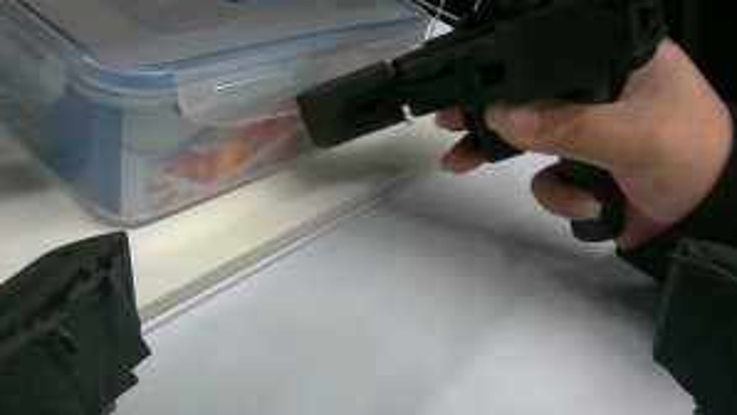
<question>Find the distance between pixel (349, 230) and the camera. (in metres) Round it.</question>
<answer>0.26 m.</answer>
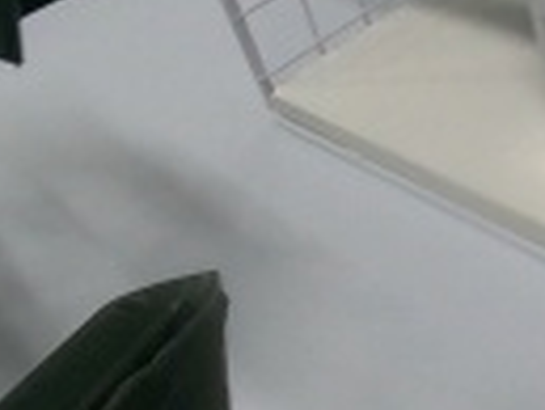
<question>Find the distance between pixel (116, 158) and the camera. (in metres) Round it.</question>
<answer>0.39 m.</answer>
